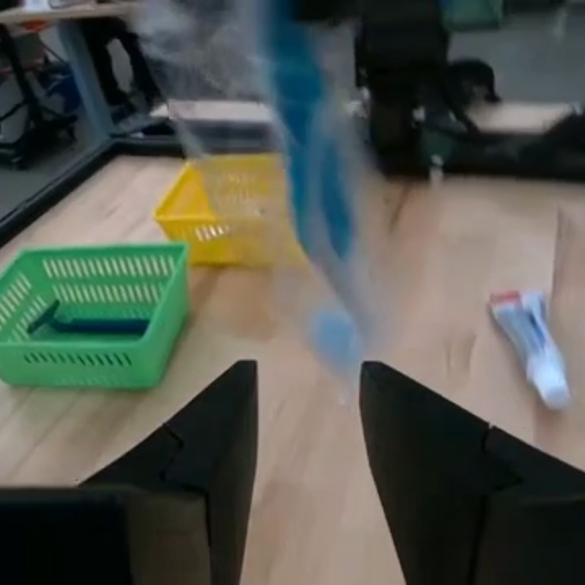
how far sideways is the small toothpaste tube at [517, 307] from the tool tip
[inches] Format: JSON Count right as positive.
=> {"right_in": 6.4}
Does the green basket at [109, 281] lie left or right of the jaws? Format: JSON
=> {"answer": "left"}
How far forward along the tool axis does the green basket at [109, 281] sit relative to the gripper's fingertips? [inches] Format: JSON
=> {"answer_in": 12.4}
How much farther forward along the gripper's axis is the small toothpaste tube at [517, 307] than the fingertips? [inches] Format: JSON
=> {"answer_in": 9.5}
